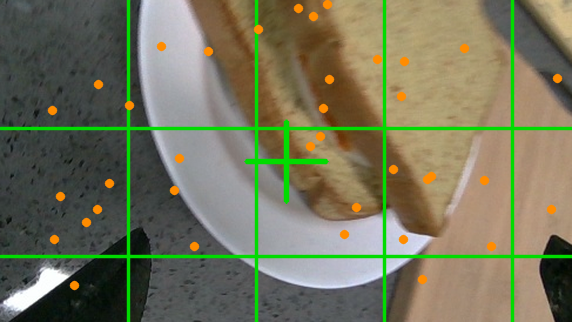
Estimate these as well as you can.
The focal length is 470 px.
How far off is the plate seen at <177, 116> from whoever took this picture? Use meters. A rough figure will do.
0.17

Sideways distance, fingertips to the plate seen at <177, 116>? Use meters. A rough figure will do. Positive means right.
-0.05

